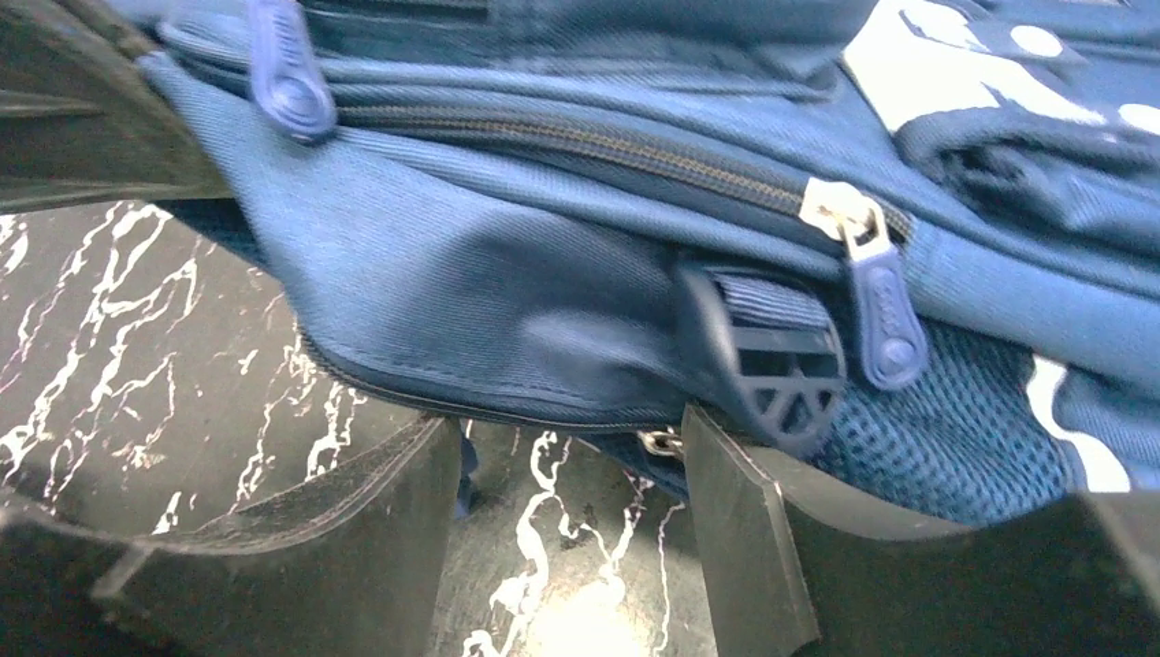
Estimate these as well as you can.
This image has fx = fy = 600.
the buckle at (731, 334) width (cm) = 4
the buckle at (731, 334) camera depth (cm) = 12
